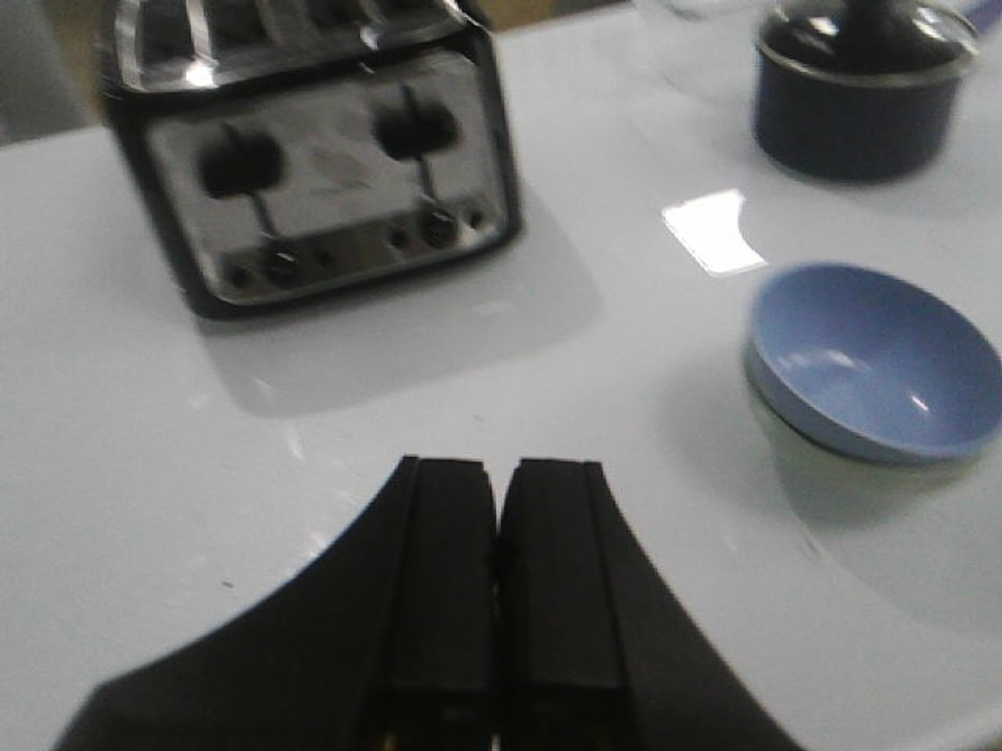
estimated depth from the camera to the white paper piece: 0.627 metres
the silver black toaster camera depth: 0.492 metres
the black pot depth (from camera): 0.591 metres
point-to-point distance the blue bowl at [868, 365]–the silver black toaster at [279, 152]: 0.387 metres
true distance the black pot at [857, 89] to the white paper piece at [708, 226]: 0.147 metres
